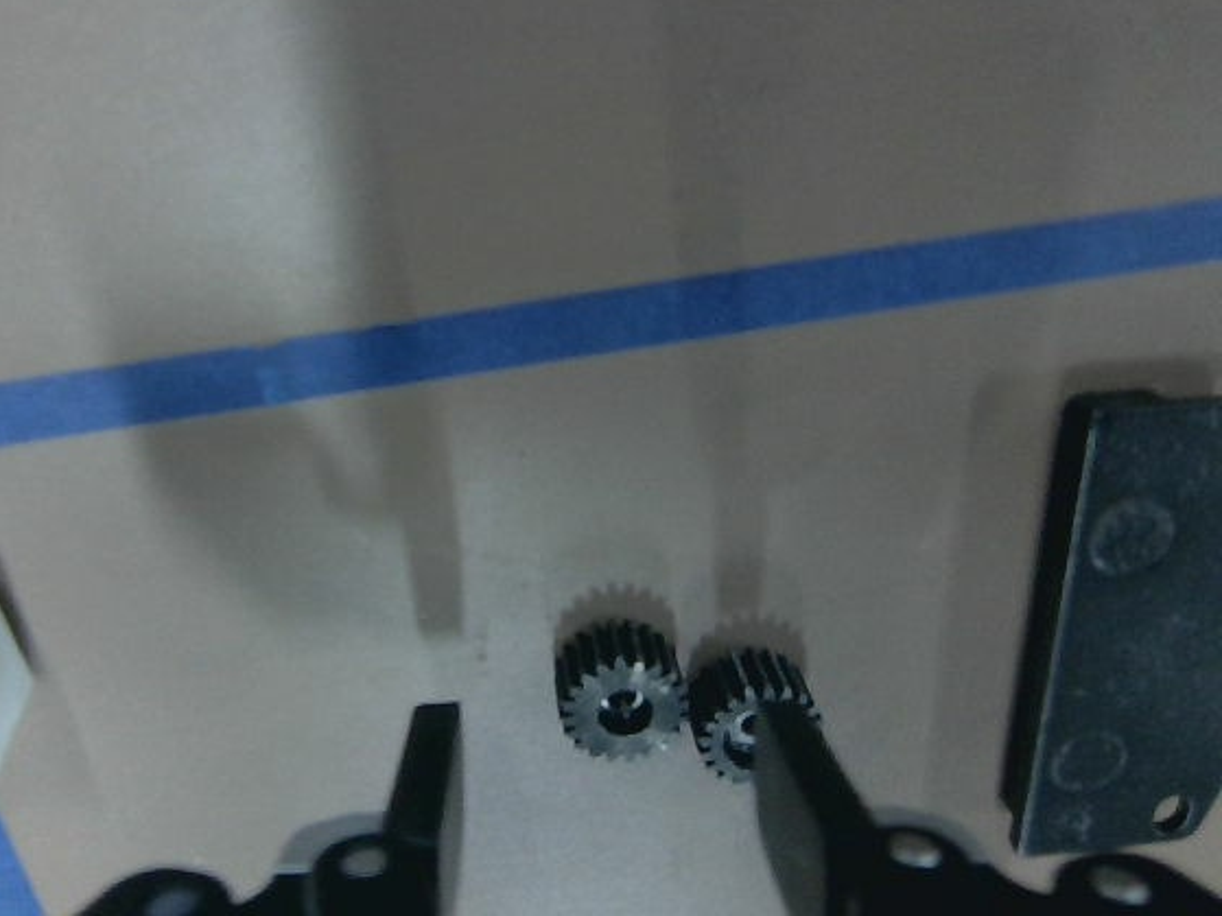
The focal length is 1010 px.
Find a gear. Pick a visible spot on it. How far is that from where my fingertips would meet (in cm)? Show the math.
Where the fingertips would meet: at (607, 758), depth: about 16.0 cm
Gear: at (621, 696), depth: about 17.4 cm
Ahead = object depth - fingertip depth = 17.4 - 16.0 = 1.4 cm
Right of the fingertips: about 0.4 cm
Down from the fingertips: about -0.6 cm
Straight-line distance = sqrt(ahead^2 + right^2 + down^2) = sqrt(1.4^2 + 0.4^2 + (-0.6)^2) = 1.6 cm
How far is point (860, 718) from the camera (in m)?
0.184
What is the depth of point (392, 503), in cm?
16.2
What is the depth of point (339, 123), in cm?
13.9
